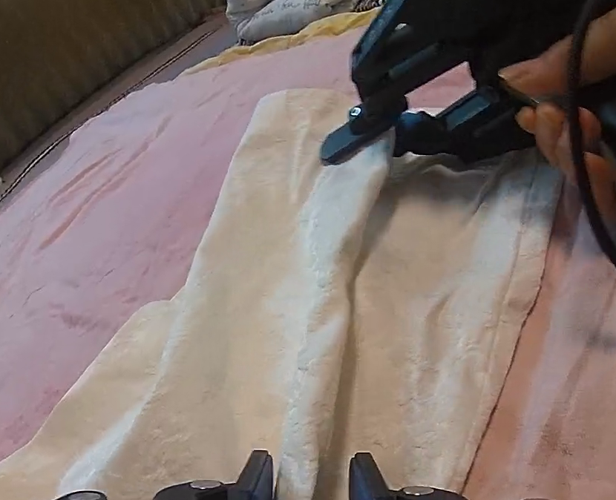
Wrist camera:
Operator: The pink bedspread located at x=26, y=253 — depth?
(A) 47.1 centimetres
(B) 5.4 centimetres
(C) 22.9 centimetres
(D) 11.1 centimetres
Robot: (A)
Operator: i need the depth for point x=588, y=492
(A) 8.1 centimetres
(B) 11.9 centimetres
(C) 25.8 centimetres
(D) 17.5 centimetres
Robot: (B)
Operator: What's the distance from my viewpoint to point x=24, y=98?
(A) 272.0 centimetres
(B) 141.4 centimetres
Robot: (B)
Operator: I want to know how far point x=27, y=365 is from the camera.
(A) 47.0 centimetres
(B) 30.1 centimetres
(C) 19.3 centimetres
(D) 12.3 centimetres
Robot: (B)
Operator: From the viewpoint of this shot, is point x=318, y=411 under 40 centimetres away?
(A) No
(B) Yes
Robot: (B)
Operator: What depth would a depth sensor at the camera report for point x=138, y=291?
(A) 30.7 centimetres
(B) 48.9 centimetres
Robot: (A)
Operator: In this picture, how far from the camera is point x=242, y=412?
(A) 8.4 centimetres
(B) 39.2 centimetres
(C) 18.1 centimetres
Robot: (C)
Operator: How far does the camera sit from point x=516, y=337?
(A) 10.2 centimetres
(B) 17.0 centimetres
Robot: (B)
